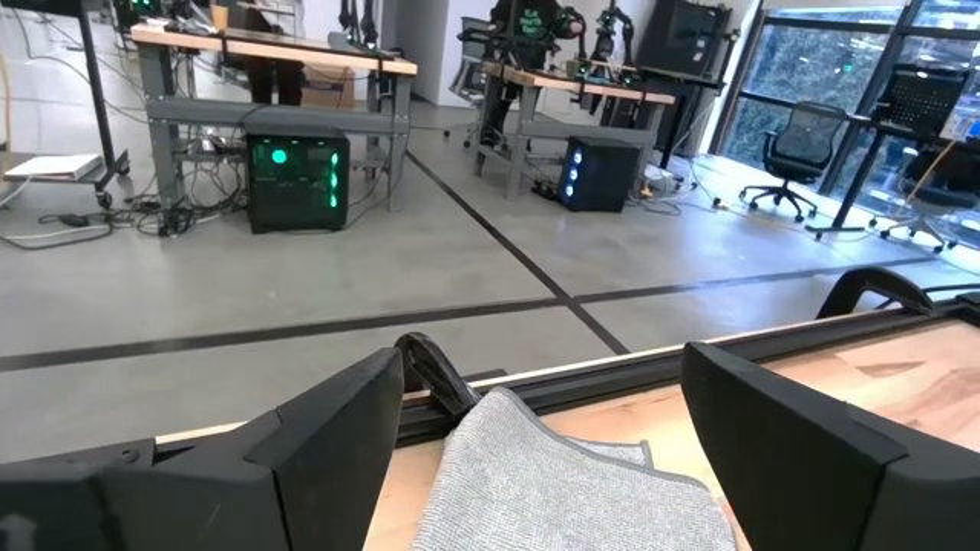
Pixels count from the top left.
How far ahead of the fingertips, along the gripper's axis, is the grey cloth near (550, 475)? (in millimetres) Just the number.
125
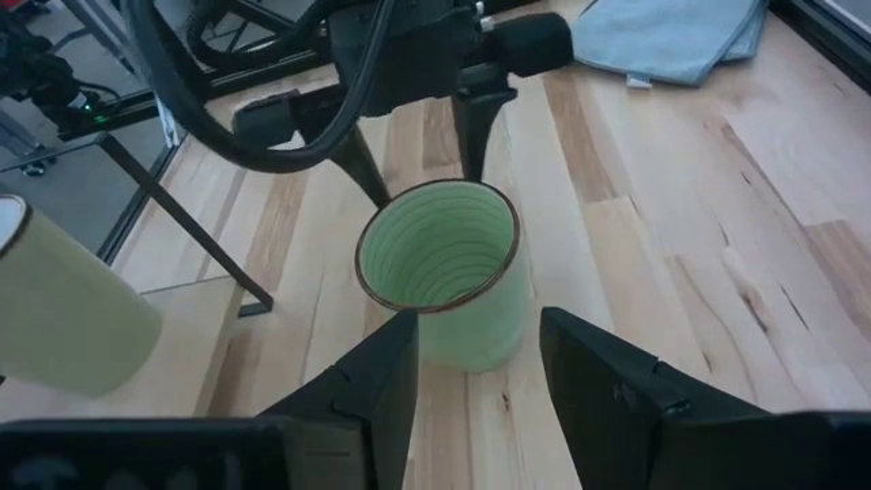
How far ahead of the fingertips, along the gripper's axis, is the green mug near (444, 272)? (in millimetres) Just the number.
178
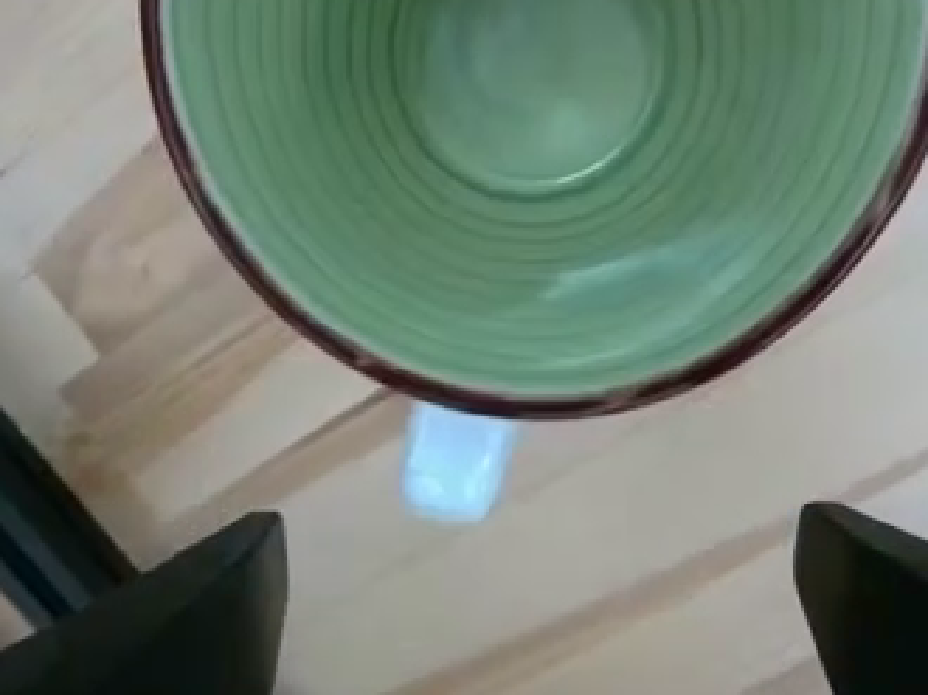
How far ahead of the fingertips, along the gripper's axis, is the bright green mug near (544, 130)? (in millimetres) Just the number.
102
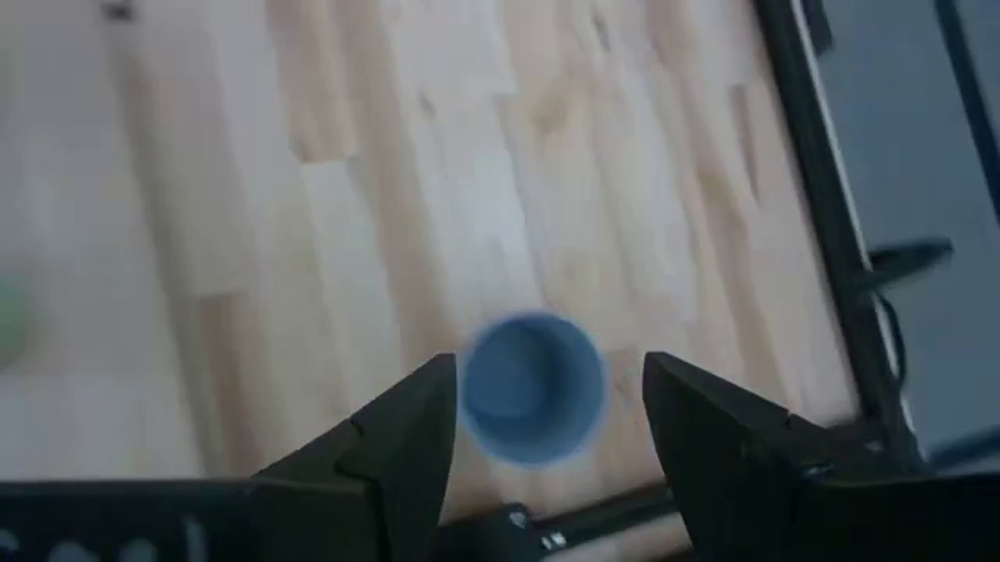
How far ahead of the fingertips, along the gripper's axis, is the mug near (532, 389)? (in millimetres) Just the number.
231
